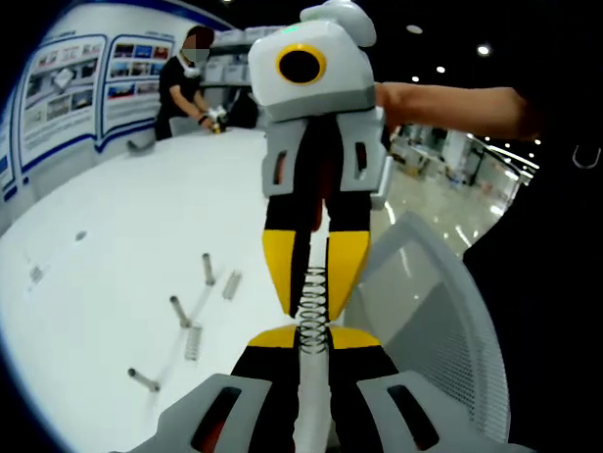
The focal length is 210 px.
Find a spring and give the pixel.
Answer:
[313, 311]

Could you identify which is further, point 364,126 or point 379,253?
point 379,253

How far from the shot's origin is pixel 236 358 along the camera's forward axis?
0.684 feet

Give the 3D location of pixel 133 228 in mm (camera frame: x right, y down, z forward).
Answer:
(-375, 4, 353)

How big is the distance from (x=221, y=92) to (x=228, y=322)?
3.56 m

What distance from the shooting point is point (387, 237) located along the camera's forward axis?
1.120ft

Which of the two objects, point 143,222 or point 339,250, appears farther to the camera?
point 143,222

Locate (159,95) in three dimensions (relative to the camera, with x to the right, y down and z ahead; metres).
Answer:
(-1.750, -1.592, 1.708)

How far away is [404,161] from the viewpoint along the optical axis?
4.87 metres

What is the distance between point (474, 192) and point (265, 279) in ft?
21.35

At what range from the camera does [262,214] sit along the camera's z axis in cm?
50.1

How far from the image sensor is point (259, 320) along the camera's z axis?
0.866 feet

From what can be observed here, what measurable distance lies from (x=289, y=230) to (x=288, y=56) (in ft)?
0.32

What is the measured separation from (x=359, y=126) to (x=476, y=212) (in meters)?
5.11

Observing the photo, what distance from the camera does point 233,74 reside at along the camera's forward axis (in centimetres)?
197.5

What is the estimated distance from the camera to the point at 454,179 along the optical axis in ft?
15.29

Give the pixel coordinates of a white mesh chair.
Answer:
(431, 311)

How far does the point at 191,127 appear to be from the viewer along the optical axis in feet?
4.36

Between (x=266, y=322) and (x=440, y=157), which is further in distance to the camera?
(x=440, y=157)
